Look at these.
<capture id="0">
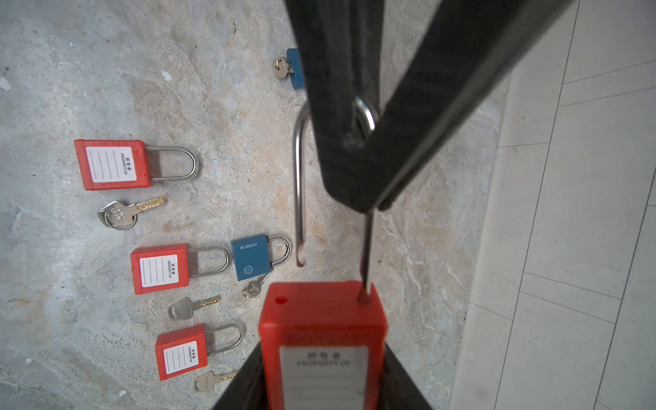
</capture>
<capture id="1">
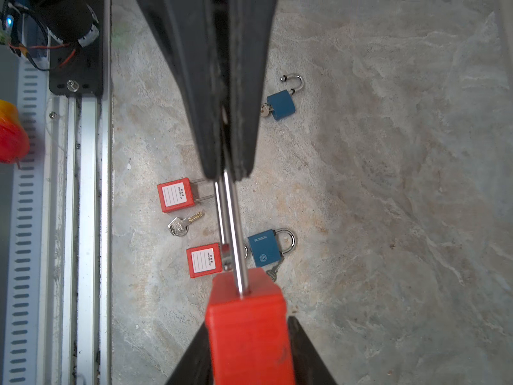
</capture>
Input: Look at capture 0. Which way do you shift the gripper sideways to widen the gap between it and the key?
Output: right
